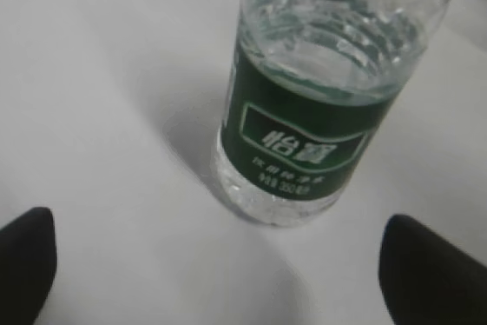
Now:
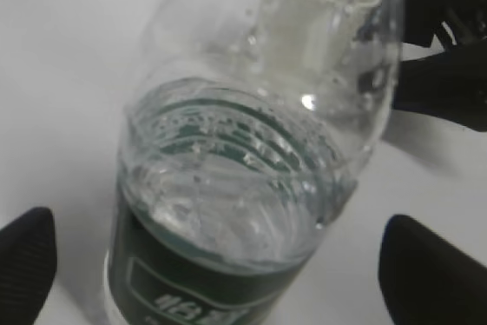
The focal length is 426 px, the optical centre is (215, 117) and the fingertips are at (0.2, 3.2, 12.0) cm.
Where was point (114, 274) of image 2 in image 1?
[227, 132]
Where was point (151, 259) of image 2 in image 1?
[262, 99]
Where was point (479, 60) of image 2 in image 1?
out of view
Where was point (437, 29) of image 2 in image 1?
out of view
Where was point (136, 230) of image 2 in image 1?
[251, 76]
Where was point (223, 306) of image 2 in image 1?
[317, 138]
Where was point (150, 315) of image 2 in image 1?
[257, 156]
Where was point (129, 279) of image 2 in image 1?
[242, 126]
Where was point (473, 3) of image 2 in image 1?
out of view
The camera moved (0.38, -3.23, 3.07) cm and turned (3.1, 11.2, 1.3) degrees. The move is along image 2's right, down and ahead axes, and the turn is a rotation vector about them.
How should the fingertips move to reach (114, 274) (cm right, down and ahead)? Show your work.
In image 1: (227, 132)
Lens distortion: small
Corrected for the turn = (227, 132) rotated by (-3.1, -11.2, -1.3) degrees = (144, 156)
Parallax in y = 156 - 274 = -118 px
Pixels from centre = 156 - 117 = 39 px
Depth = (focal length * move down - pixels from centre * move ahead) / parallax = (426 * (-3.23) - 39 * 3.07) / (-118) = (-1375.98 - 119.73) / (-118) = -1495.71 / (-118) = 12.7 cm
Right of the camera = (x - centre x) * depth / focal length = (114 - 215) * 12.7 / 426 = -3.0 cm
Down from the camera = (y - centre y) * depth / focal length = (274 - 117) * 12.7 / 426 = 4.7 cm
Offset = (right, down, depth) - fingertips = (-3.0, 4.7, 12.7) - (0.2, 3.2, 12.0) = (-3.2, 1.5, 0.7) cm
If I closed now, would that point be between the fingertips? maybe
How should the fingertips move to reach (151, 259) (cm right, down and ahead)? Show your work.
In image 1: (262, 99)
Lens distortion: small
Corrected for the turn = (262, 99) rotated by (-3.1, -11.2, -1.3) degrees = (178, 122)
Parallax in y = 122 - 259 = -137 px
Pixels from centre = 122 - 117 = 5 px
Depth = (focal length * move down - pixels from centre * move ahead) / parallax = (426 * (-3.23) - 5 * 3.07) / (-137) = (-1375.98 - 15.35) / (-137) = -1391.33 / (-137) = 10.2 cm
Right of the camera = (x - centre x) * depth / focal length = (151 - 215) * 10.2 / 426 = -1.5 cm
Down from the camera = (y - centre y) * depth / focal length = (259 - 117) * 10.2 / 426 = 3.4 cm
Offset = (right, down, depth) - fingertips = (-1.5, 3.4, 10.2) - (0.2, 3.2, 12.0) = (-1.7, 0.2, -1.8) cm
If I closed now, would that point be between the fingertips? yes
